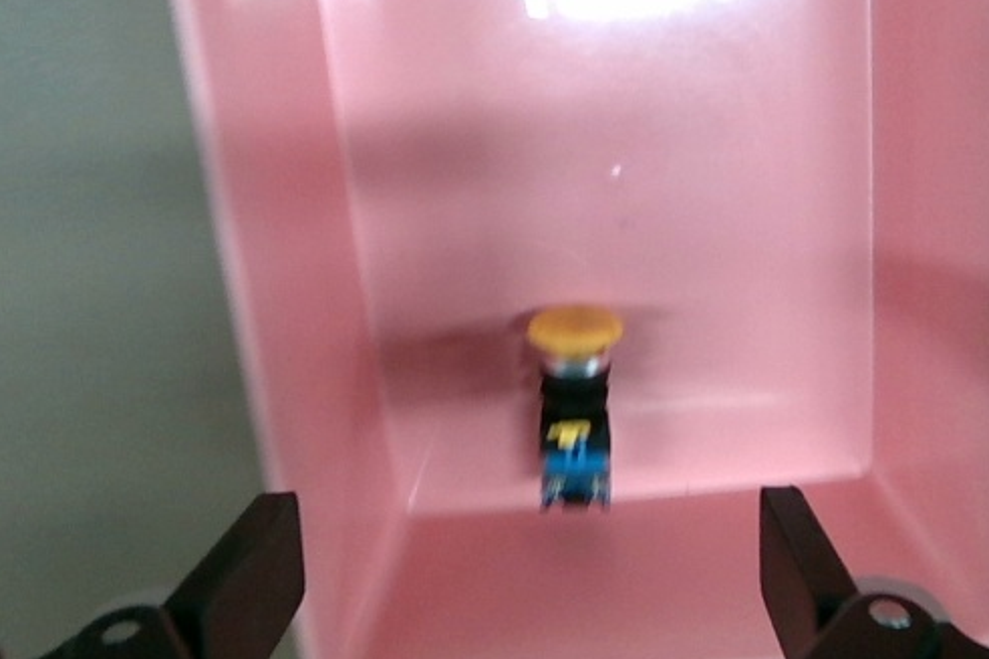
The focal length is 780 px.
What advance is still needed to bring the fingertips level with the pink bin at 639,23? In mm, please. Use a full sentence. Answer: In the gripper's forward direction, the gap from the tips to the pink bin at 639,23 measures 162 millimetres.
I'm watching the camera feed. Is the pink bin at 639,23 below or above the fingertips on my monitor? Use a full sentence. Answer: In the image, the pink bin at 639,23 is above the fingertips.
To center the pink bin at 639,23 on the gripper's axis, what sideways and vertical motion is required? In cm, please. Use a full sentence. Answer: The alignment correction needed for the pink bin at 639,23 in the gripper frame is 3.5 centimetres to the right and 12.0 centimetres up.
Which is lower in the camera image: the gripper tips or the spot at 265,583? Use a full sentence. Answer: The spot at 265,583 is lower in the camera image.
